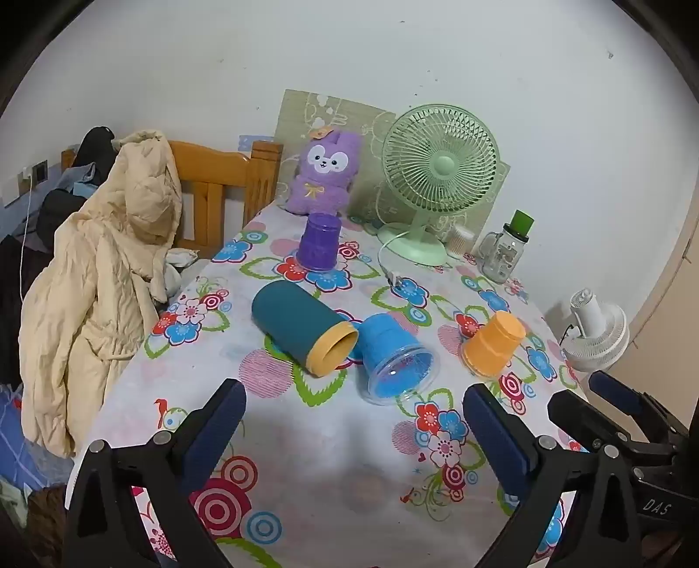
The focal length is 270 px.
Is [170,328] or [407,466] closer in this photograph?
[407,466]

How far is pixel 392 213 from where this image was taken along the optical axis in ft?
2.159

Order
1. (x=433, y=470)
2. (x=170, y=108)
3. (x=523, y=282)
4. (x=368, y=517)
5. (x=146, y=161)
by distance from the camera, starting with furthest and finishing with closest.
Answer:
1. (x=523, y=282)
2. (x=170, y=108)
3. (x=146, y=161)
4. (x=433, y=470)
5. (x=368, y=517)

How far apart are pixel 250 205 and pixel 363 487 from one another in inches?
25.09

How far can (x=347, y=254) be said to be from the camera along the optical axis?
0.489 meters

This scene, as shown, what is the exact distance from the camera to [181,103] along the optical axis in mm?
453

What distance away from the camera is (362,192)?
0.630 m

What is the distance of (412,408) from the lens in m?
0.268

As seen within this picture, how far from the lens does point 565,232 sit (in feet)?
2.084

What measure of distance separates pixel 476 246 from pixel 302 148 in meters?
0.536

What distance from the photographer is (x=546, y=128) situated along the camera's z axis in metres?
0.458

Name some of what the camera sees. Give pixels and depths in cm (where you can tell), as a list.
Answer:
- beige jacket (109,279)
- flowered tablecloth (340,445): 21.7 cm
- purple cup (319,240): 38.6 cm
- blue cup (393,358): 23.6 cm
- orange cup (493,343): 30.6 cm

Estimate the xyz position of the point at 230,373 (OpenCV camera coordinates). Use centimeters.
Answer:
(-12.1, 6.8, 24.1)

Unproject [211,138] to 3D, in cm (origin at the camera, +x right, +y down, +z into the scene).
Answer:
(-36.6, -43.5, 53.0)

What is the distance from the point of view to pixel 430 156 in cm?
38.6

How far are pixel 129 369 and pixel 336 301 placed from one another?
0.915 ft

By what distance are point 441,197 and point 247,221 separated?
1.556 feet

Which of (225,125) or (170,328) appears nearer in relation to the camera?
(170,328)
